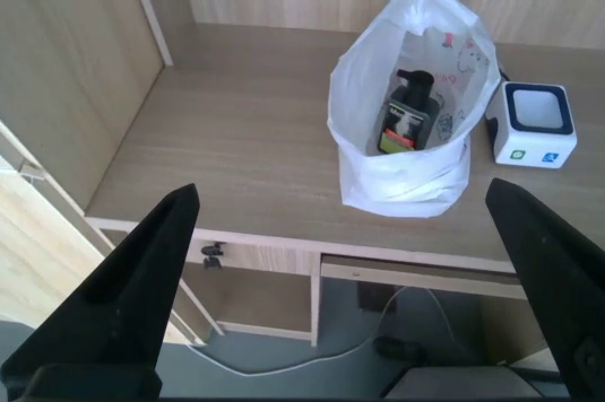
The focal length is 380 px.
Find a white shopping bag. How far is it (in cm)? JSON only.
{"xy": [403, 169], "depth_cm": 42.1}
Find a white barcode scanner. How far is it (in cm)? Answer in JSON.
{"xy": [535, 124], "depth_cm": 51.4}
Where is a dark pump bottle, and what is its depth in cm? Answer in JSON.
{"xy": [403, 113], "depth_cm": 48.1}
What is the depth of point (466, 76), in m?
0.552
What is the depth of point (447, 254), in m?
0.464
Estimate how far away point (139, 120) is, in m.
0.596
